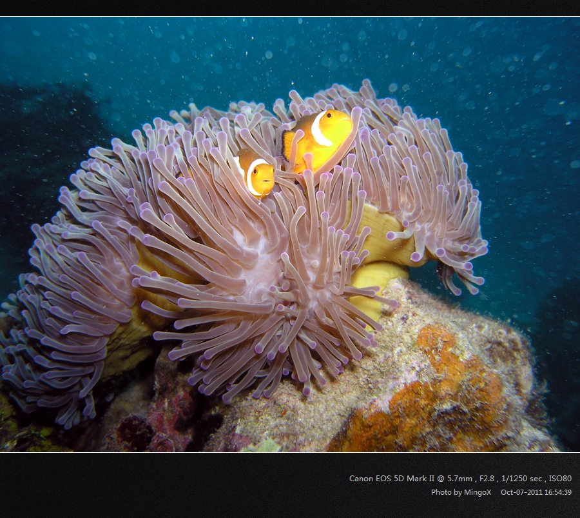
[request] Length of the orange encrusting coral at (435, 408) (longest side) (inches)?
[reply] 6.8
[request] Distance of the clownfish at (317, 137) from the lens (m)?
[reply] 0.377
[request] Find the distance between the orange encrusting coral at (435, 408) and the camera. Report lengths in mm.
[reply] 350
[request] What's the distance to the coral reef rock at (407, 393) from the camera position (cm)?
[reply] 35.7
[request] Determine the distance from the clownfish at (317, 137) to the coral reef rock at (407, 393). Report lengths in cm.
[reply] 26.5
